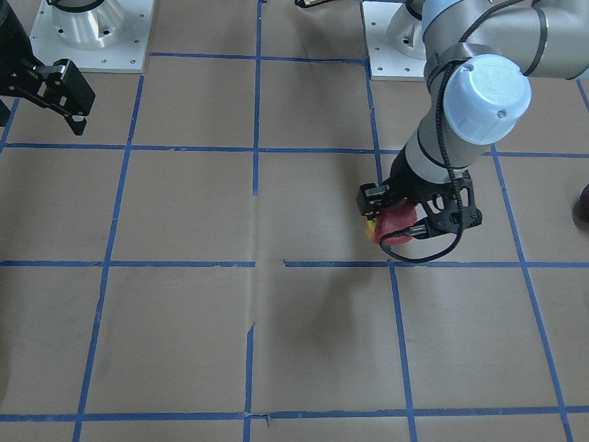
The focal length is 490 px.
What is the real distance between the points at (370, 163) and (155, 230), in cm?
42.6
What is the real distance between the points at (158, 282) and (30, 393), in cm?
24.0
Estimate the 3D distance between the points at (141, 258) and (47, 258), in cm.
15.8
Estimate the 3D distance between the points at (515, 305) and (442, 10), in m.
0.540
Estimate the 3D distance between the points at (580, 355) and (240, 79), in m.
0.809
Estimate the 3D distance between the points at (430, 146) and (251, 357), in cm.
44.5
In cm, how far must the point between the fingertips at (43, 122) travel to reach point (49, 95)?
7.7
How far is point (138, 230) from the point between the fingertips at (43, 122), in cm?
33.5
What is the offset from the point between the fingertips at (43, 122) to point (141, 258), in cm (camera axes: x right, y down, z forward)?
3.0, 19.5, 27.4
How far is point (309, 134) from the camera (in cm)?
99.7
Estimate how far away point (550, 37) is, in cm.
52.1
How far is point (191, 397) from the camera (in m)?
0.742
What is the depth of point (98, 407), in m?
0.731
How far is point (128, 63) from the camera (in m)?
1.052
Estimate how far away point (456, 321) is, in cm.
82.1
